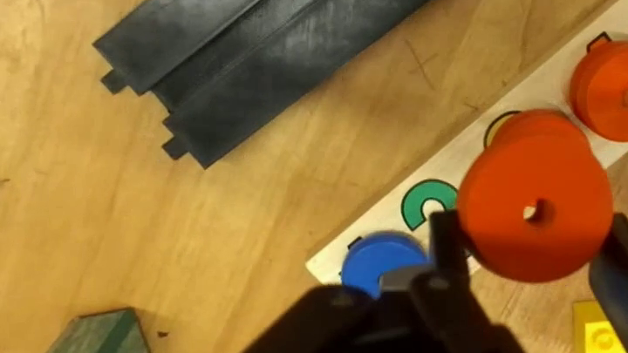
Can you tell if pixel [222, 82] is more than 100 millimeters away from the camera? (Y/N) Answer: Y
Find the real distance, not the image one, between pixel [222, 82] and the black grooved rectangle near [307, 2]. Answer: Around 45 millimeters, point to point.
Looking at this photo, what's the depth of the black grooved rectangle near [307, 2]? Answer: Its depth is about 246 millimeters.
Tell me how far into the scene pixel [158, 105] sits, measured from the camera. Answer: It's roughly 273 millimeters from the lens.
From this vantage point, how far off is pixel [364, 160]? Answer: Estimated at 272 millimeters.
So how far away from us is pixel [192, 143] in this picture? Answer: It's about 262 millimeters away.
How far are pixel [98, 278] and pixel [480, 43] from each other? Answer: Roughly 195 millimeters.
